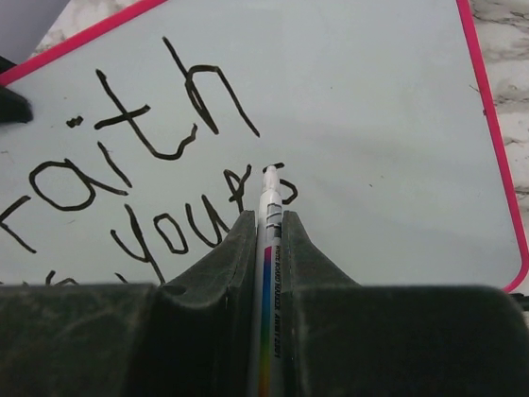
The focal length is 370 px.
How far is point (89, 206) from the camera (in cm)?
22.3
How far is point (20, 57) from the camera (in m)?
0.63
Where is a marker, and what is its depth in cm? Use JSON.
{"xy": [264, 382], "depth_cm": 8.3}
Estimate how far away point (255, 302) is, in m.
0.10
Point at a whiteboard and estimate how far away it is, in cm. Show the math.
Location: (321, 54)
Edge pixels: (35, 115), (494, 115)
Apparent size = 494 - 35 = 459 px
Actual size ≈ 26.4 cm
Depth = focal length · actual size / apparent size = 370 · 26.4 / 459 = 21.3 cm
